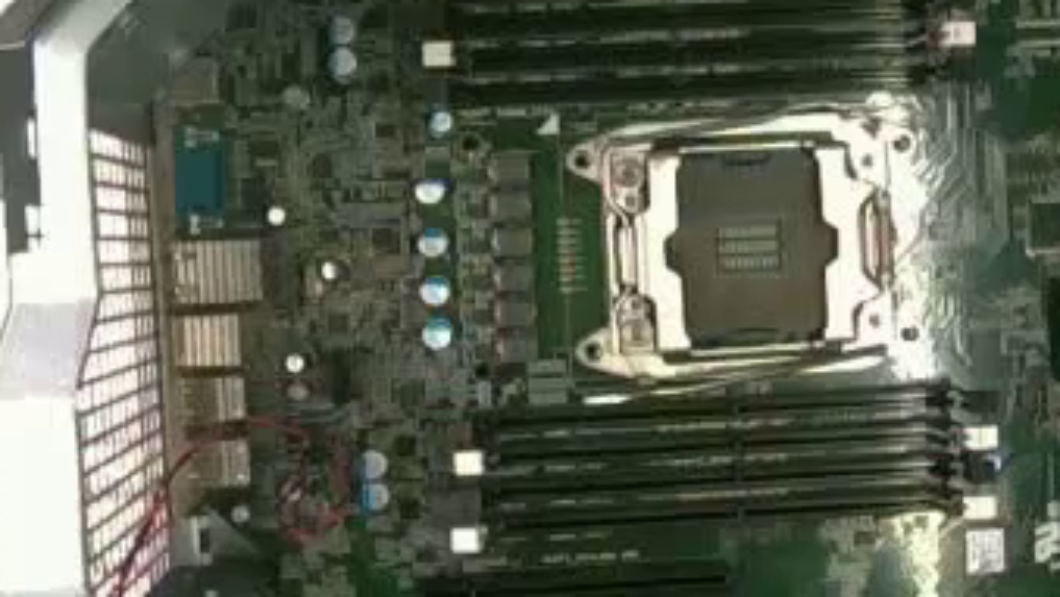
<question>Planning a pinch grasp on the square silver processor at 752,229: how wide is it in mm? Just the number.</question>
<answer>83</answer>
